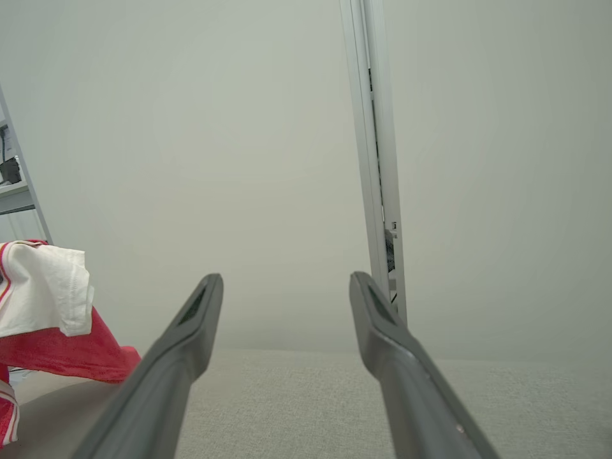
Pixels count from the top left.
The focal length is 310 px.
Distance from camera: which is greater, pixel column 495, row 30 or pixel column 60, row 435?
pixel column 495, row 30

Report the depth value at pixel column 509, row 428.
about 29.4 centimetres

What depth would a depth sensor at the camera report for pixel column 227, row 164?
about 70.4 centimetres

